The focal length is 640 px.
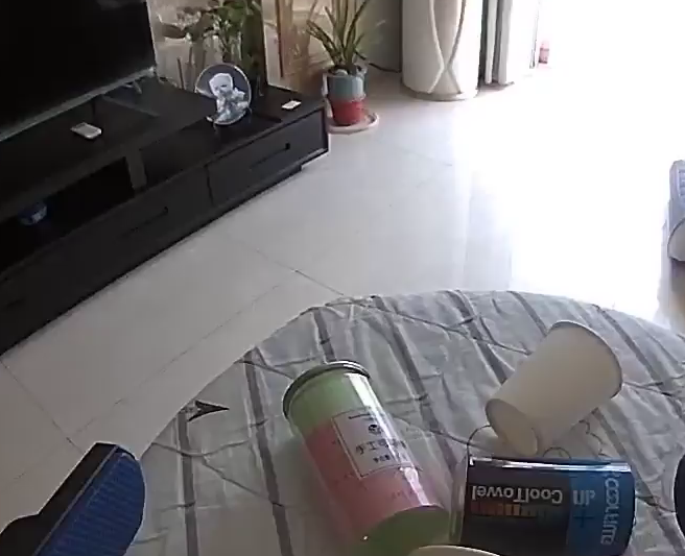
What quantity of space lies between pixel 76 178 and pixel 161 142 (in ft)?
1.23

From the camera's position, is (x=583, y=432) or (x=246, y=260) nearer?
(x=583, y=432)

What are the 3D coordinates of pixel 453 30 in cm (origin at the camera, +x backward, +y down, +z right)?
(-258.7, -106.1, 46.3)

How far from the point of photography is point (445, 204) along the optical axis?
6.698 feet

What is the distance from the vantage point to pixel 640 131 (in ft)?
8.13

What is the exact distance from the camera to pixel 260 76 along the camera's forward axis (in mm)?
2263

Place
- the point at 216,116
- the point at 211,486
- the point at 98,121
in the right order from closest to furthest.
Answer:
the point at 211,486
the point at 98,121
the point at 216,116

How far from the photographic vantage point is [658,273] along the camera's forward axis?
1711mm

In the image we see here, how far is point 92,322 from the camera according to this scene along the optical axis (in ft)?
5.43

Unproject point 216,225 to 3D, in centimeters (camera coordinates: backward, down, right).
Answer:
(-199.8, -16.2, -39.7)

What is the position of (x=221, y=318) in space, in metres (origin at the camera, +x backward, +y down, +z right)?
(-1.654, 0.106, -0.314)

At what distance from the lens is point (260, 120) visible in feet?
6.71

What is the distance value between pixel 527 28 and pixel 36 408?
261.2 cm

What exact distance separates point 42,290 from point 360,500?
1463 mm

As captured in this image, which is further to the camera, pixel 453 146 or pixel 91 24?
pixel 453 146

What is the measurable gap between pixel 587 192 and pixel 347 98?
1001 mm

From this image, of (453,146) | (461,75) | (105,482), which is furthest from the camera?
(461,75)

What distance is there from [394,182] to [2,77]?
1.30 m

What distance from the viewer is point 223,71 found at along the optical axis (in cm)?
194.7

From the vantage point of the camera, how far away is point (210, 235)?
1.95m

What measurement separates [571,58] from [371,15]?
3.743 feet

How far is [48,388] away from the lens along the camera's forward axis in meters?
1.46

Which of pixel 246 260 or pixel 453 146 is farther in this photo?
pixel 453 146
